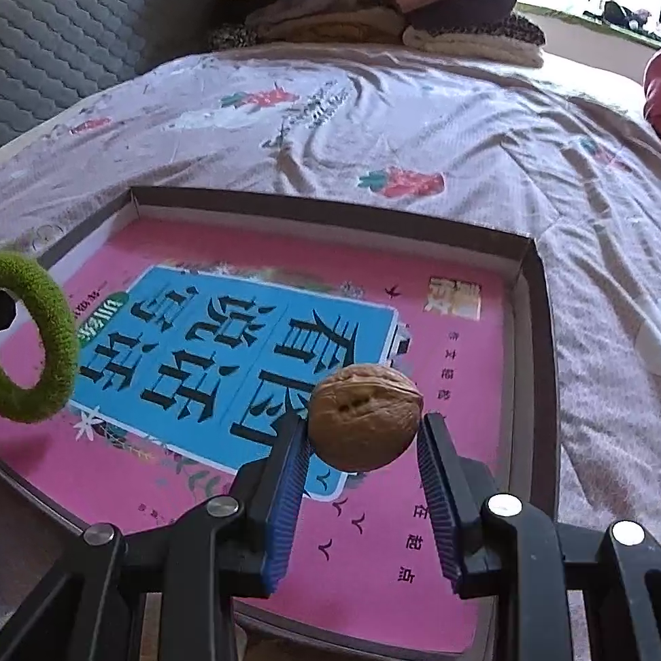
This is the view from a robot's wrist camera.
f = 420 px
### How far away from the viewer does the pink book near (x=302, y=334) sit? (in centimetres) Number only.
21.1

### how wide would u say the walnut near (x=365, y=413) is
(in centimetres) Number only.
3.1

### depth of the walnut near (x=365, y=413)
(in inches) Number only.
4.3

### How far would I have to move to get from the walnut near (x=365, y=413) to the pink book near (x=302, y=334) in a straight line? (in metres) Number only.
0.109

